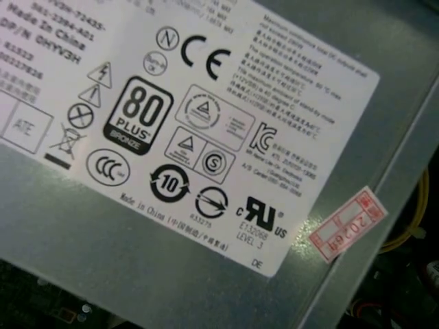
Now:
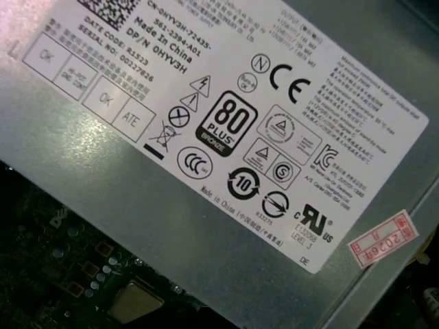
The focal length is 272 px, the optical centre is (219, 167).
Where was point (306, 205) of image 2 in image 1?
[249, 198]
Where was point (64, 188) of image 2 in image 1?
out of view
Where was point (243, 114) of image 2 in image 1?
[156, 101]
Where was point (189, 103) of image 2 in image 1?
[90, 98]
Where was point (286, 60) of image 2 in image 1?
[197, 30]
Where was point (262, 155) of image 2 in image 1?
[186, 147]
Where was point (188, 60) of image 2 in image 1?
[81, 47]
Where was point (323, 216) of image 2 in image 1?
[271, 208]
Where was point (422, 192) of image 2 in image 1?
[384, 162]
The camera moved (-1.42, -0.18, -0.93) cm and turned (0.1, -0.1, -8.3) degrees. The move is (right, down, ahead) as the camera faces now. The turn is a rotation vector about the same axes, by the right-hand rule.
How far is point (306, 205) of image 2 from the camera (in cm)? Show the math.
Match in image 1: (249, 198)
Lens distortion: small
Without the rotation = (249, 198) rotated by (-0.1, 0.1, 8.3) degrees = (245, 203)
Parallax in x = 245 − 306 = -61 px
Pixels from centre = 245 − 219 = 26 px
Depth = (focal length × move right − pixels from centre × move ahead) / parallax = (272 × (-1.42) − 26 × (-0.93)) / (-61) = (-386.24 − (-24.18)) / (-61) = -362.06 / (-61) = 5.9 cm
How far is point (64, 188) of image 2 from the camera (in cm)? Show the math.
Match in image 1: out of view, so can't triangulate
Depth by eye ≈ 5.6 cm
